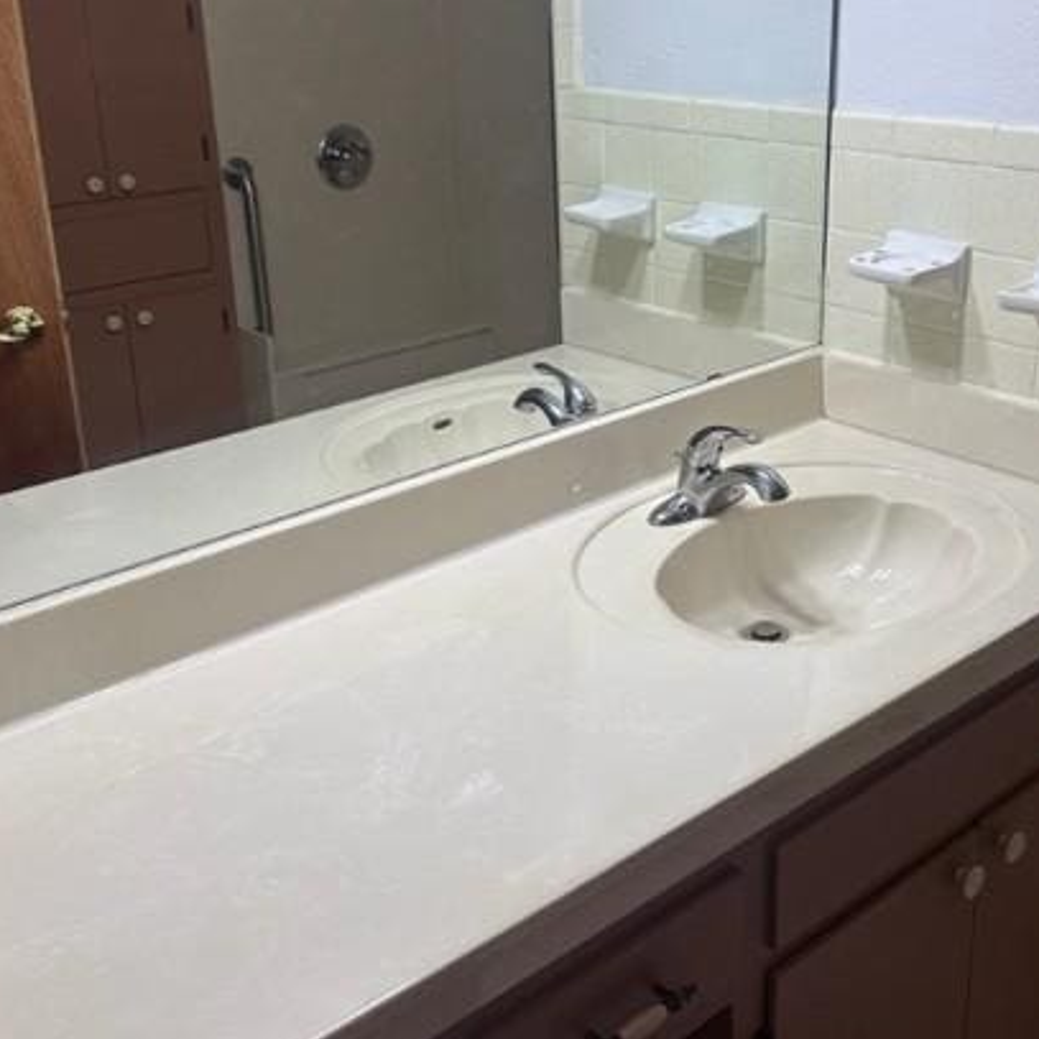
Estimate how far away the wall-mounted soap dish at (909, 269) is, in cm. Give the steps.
Edges: (852, 256), (966, 274)
Actual span ≈ 14.1 cm
Apparent span = √((966 − 852)² + (274 − 256)²) = 115 px
Focal length ≈ 1320 px
Distance = focal length × actual span ÷ apparent span = 1320 × 14.1 ÷ 115 = 161.8 cm
